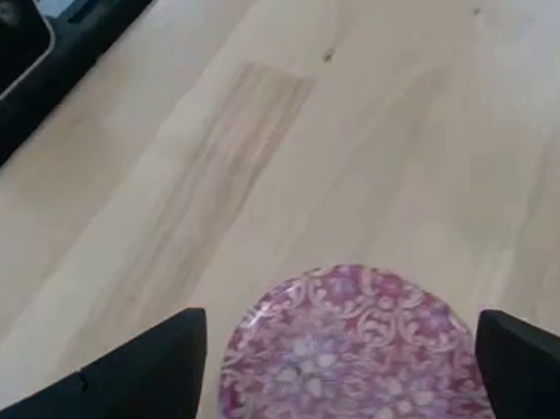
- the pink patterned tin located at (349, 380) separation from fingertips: 0.010 meters.
